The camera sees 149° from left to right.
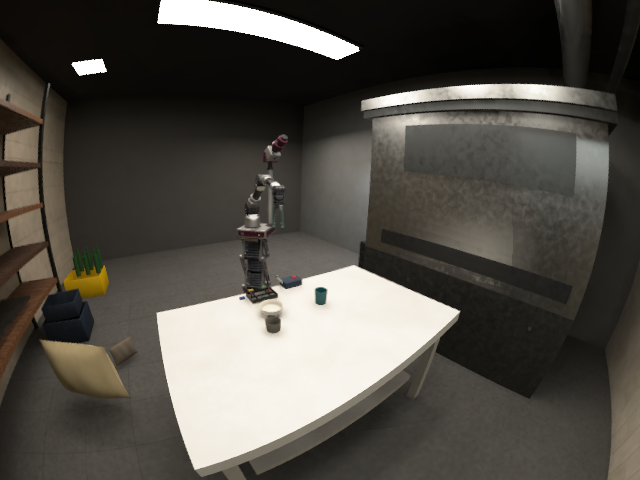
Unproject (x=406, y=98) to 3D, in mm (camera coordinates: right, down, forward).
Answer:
(811, -1327, 1939)

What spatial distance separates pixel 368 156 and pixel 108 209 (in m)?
5.558

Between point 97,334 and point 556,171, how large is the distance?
459.0 centimetres

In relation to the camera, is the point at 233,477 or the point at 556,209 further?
the point at 556,209

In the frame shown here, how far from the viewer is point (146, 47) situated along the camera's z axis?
1964 millimetres

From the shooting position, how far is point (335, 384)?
2.872ft

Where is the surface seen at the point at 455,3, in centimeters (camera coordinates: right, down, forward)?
(129.1, -225.4, 128.6)

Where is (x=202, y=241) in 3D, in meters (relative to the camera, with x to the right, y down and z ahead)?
(-2.763, 0.035, 5.321)

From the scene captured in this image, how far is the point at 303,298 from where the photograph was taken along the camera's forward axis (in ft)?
5.178

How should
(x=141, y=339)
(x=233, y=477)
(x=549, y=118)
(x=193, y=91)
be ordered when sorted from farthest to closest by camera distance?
(x=193, y=91) > (x=141, y=339) > (x=549, y=118) > (x=233, y=477)

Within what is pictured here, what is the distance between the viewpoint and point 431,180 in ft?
6.624

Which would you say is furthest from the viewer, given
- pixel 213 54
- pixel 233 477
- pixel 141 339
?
pixel 213 54

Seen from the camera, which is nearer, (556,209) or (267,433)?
(267,433)

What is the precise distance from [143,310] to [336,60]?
4551mm

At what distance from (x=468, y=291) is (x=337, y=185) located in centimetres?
407.7

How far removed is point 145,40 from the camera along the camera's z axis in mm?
1794

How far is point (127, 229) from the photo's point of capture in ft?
13.613

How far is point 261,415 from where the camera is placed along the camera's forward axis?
70.0 centimetres

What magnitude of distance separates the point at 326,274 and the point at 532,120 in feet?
6.811

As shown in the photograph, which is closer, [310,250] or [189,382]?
[189,382]

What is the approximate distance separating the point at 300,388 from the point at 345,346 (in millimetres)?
344

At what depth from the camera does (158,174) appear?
4.334 m

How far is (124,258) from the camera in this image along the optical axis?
4129mm
